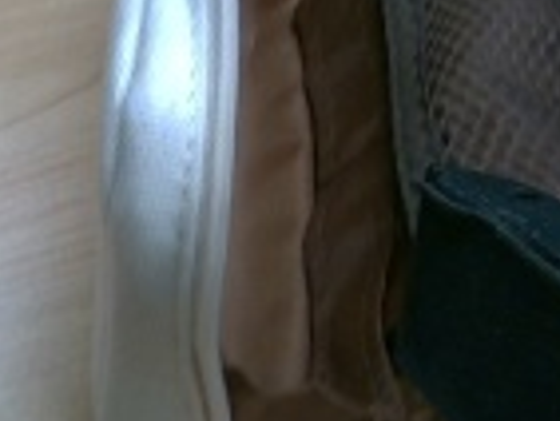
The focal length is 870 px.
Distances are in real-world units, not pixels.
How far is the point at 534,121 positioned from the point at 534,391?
110 mm

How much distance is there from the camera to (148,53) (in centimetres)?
11.6

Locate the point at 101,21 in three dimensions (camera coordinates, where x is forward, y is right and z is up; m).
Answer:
(0.265, -0.055, 0.059)

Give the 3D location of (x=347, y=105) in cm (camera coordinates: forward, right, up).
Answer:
(22.9, 1.5, 2.6)

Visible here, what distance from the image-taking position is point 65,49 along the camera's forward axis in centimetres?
25.2

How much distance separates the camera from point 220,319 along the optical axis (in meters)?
0.122

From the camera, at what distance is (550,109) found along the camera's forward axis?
19.6 cm

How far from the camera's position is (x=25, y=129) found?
0.227 meters

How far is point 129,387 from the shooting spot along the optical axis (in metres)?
0.138

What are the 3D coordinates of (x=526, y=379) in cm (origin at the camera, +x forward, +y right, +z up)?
(9.4, 2.4, -1.7)

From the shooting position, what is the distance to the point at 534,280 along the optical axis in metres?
0.093

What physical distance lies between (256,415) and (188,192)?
0.043m

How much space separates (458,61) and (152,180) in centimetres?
10.8

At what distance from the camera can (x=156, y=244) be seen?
0.117 metres

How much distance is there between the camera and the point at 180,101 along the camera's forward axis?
115mm
